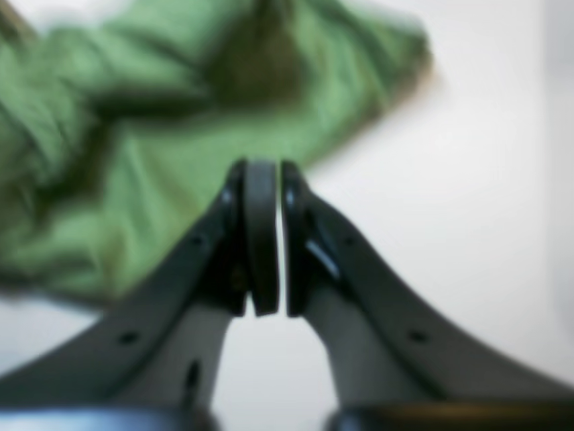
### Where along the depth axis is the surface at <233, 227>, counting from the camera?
92 millimetres

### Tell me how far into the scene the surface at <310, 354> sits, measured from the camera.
223 millimetres

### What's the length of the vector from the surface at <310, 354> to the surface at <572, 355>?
156 millimetres

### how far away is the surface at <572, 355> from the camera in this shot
223 millimetres

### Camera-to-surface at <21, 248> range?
232 millimetres

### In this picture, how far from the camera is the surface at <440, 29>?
283 millimetres

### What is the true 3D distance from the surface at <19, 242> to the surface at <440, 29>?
338 millimetres

